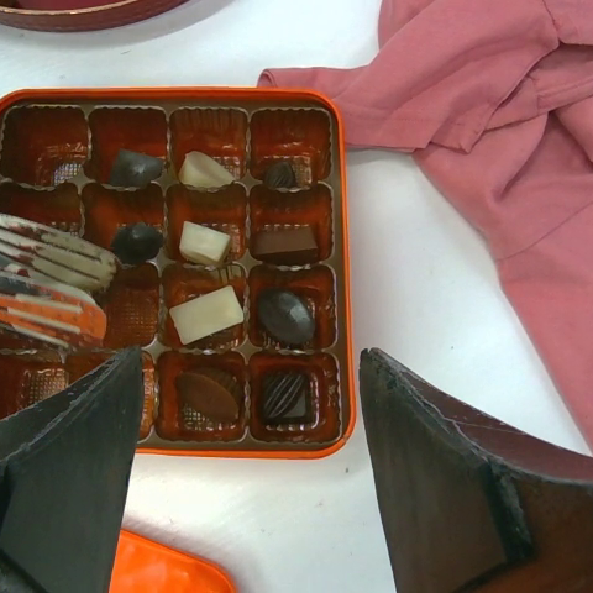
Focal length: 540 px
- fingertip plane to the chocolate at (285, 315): 8.7 cm.
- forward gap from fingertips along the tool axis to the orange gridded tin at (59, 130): 17.2 cm.
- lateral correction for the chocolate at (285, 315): Right.
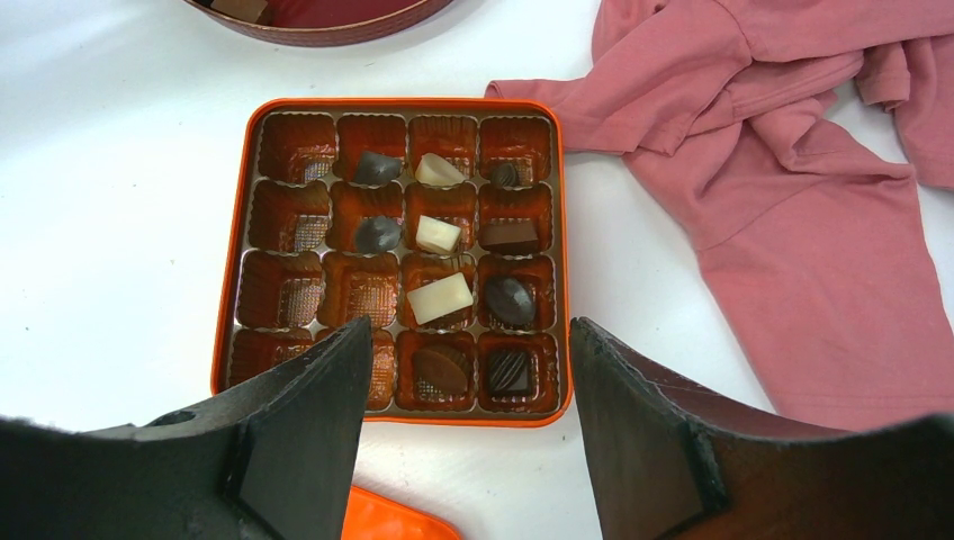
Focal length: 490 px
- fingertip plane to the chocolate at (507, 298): 8.8 cm.
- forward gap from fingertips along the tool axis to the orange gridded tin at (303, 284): 10.0 cm.
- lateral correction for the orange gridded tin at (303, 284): Left.
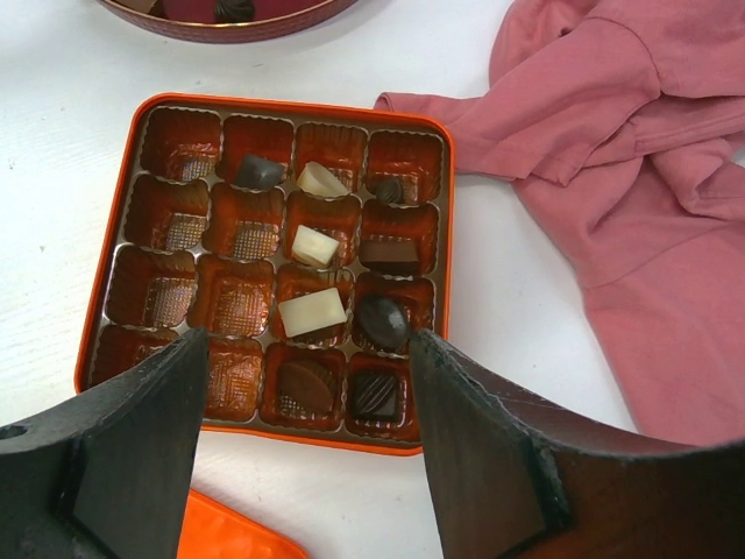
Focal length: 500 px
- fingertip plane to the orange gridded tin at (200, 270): 10.2 cm.
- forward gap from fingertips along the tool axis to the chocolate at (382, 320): 8.2 cm.
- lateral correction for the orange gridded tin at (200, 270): Left.
